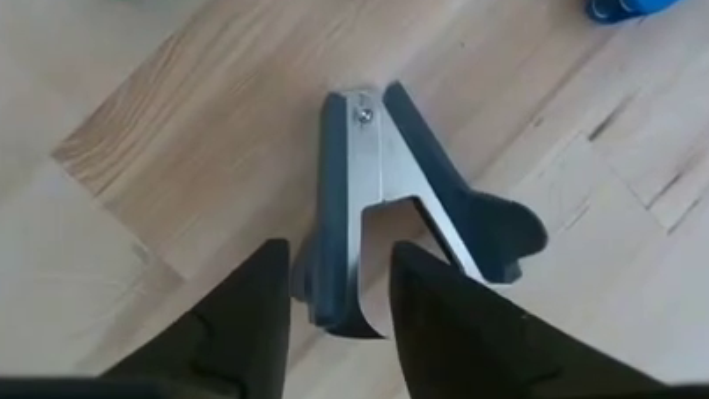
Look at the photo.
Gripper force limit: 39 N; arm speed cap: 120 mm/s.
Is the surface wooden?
Yes, it looks like wood.
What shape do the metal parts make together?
They form an upside-down V.
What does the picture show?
A dark gripper is over a staple remover with metal jaws on a light wood surface, with part of a blue object at the top edge.
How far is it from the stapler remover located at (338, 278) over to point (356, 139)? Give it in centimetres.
Approximately 3.0 centimeters.
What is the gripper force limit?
39 N
